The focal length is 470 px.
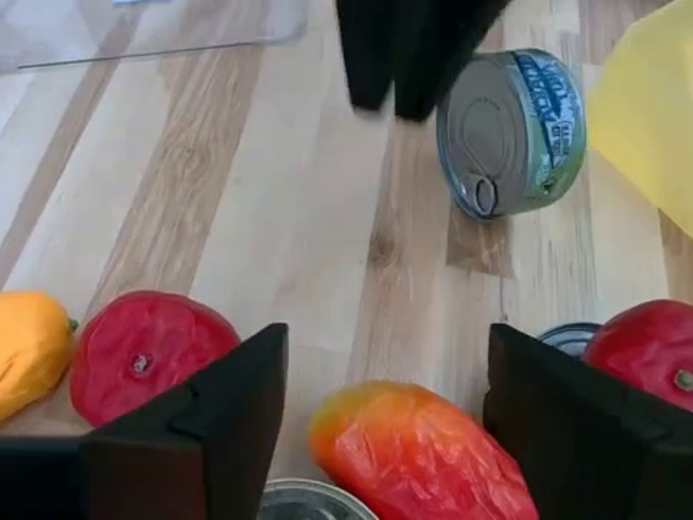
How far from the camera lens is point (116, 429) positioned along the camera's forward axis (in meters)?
0.06

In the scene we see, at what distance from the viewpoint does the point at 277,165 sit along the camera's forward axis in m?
0.28

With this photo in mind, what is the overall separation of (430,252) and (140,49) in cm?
22.9

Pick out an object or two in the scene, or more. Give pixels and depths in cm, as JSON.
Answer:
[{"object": "wrinkled orange-red mango", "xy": [415, 451], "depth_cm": 17.3}]

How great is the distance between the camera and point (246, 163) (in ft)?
0.91

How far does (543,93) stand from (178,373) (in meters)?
0.19

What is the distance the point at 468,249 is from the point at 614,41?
0.23m

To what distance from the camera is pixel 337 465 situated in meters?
0.18

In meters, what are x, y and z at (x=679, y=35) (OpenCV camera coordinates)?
(0.197, -0.133, 0.277)

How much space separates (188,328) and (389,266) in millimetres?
117

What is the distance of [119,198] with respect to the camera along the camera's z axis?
0.854 ft

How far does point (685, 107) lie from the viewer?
245mm

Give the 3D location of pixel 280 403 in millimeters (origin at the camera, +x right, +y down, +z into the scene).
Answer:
(-14, 30, 98)

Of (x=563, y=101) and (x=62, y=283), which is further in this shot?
(x=62, y=283)

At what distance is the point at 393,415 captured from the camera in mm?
179

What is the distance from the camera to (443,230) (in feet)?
0.89

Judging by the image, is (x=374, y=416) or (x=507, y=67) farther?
(x=507, y=67)

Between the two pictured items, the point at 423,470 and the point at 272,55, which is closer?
the point at 423,470
